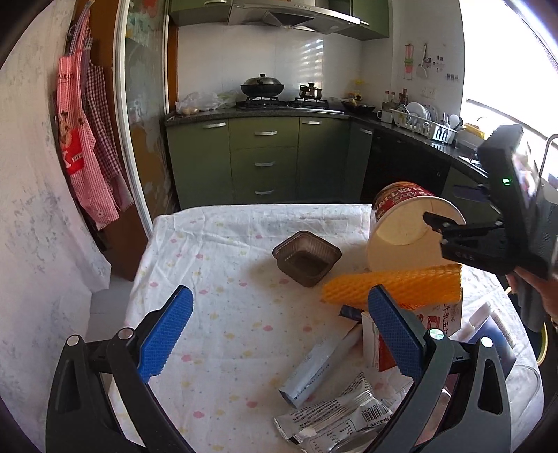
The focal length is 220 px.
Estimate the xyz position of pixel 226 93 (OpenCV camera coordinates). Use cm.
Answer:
(-39.5, -106.6, 141.1)

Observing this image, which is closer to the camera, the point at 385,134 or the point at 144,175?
the point at 144,175

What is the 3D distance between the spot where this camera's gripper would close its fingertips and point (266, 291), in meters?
0.12

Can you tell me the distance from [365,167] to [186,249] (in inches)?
52.26

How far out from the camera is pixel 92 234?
76.8 cm

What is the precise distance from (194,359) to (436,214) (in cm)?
28.5

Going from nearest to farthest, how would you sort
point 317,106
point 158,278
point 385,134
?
point 158,278 → point 385,134 → point 317,106

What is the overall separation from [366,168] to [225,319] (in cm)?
136.8

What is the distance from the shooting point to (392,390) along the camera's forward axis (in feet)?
0.44

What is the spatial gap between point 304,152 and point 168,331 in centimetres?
148.1

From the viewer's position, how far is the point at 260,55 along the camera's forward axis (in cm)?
133.0

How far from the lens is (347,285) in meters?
0.20

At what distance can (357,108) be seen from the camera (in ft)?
4.61

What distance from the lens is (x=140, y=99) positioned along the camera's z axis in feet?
2.37

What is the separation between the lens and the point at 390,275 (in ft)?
0.58

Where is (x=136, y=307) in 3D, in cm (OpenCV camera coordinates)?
(-16.9, 9.3, 20.6)

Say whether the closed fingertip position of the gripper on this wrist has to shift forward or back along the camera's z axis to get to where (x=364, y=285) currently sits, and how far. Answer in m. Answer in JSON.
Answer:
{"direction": "forward", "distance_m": 0.059}

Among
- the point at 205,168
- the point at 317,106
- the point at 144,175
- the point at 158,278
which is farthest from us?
the point at 317,106

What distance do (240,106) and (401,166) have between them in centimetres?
118.1

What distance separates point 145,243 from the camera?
0.89 m

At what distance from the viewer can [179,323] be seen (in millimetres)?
91

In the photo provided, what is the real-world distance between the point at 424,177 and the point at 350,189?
70.4 centimetres

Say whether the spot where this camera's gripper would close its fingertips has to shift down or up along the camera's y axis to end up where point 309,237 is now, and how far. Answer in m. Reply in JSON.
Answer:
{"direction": "up", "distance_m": 0.024}

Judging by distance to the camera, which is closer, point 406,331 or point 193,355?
point 406,331

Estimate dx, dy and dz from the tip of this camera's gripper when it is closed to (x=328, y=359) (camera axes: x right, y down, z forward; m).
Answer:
(0.045, 0.077, 0.026)

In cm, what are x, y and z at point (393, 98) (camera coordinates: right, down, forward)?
(95.2, -106.8, 131.3)

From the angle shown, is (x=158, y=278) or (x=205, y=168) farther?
(x=205, y=168)
